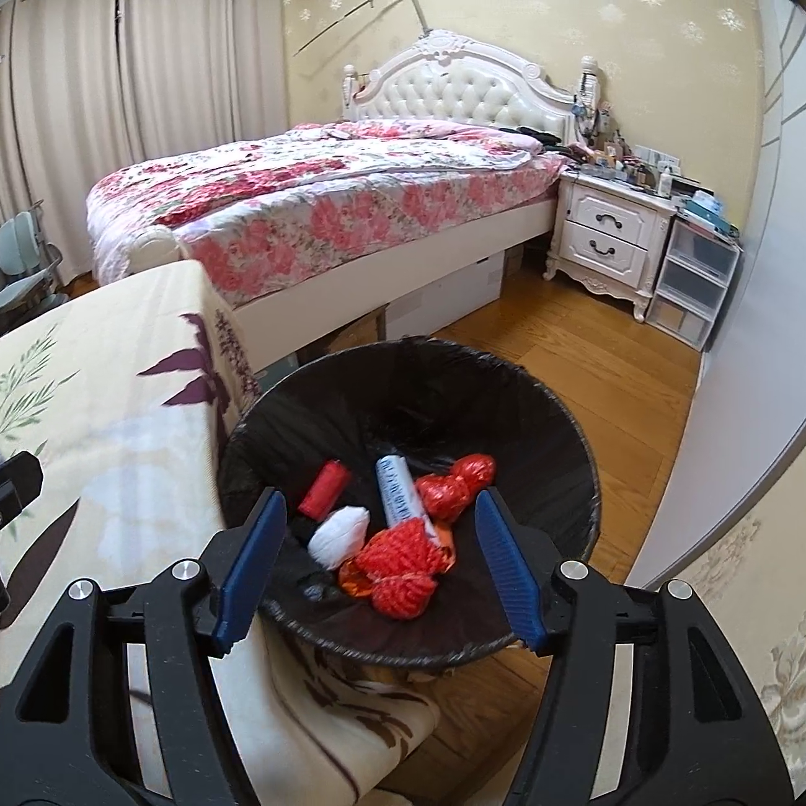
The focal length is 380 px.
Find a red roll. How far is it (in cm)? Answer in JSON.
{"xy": [325, 487], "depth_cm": 31.2}
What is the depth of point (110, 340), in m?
0.27
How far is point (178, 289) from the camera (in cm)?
32.9
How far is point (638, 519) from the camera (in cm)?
77.6
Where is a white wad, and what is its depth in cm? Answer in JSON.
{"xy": [341, 534], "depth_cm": 29.6}
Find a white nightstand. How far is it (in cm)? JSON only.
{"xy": [604, 242], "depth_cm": 135.8}
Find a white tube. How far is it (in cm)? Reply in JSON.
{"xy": [400, 490], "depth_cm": 33.0}
